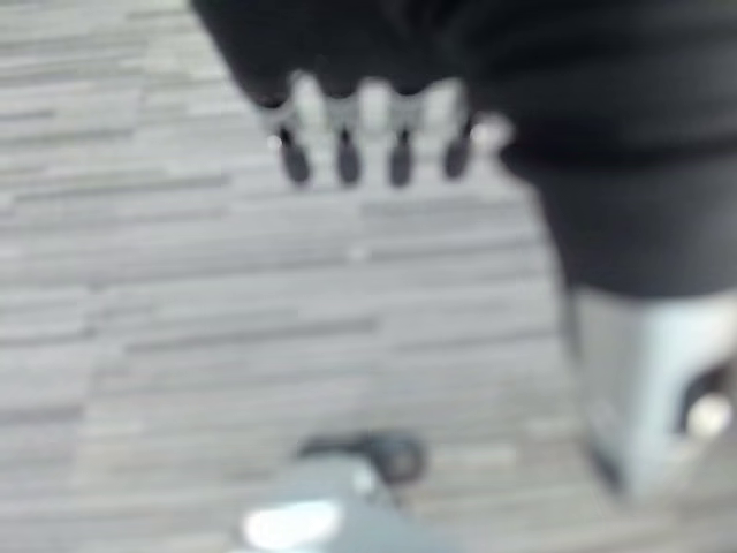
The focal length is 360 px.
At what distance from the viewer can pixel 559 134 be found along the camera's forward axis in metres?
0.065

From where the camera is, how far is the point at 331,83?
0.311 feet

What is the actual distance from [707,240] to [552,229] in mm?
27

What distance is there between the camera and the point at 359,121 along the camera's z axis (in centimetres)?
13.5

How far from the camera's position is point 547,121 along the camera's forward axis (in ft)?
0.210

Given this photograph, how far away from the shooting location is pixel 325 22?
0.241 ft

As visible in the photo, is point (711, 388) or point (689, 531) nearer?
point (711, 388)

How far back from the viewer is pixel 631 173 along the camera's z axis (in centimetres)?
6.3

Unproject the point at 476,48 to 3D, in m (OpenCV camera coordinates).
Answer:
(0.017, -0.043, 0.062)

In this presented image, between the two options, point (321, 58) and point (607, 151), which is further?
point (321, 58)

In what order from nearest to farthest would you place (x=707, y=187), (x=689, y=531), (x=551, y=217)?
(x=707, y=187) → (x=551, y=217) → (x=689, y=531)

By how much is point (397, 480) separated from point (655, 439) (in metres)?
0.415

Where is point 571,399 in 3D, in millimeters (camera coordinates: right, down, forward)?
(256, 133, 474)

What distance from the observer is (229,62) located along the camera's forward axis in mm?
89

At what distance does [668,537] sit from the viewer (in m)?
0.503

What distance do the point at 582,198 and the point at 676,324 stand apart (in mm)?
37

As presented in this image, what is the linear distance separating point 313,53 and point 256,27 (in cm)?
1.3

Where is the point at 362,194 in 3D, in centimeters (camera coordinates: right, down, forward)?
(-1.9, -13.8, 48.1)

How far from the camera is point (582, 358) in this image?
103 mm

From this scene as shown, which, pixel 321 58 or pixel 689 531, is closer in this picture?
pixel 321 58

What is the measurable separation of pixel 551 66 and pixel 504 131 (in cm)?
2.6

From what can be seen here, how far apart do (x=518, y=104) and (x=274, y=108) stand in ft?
0.240

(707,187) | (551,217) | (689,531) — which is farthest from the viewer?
(689,531)
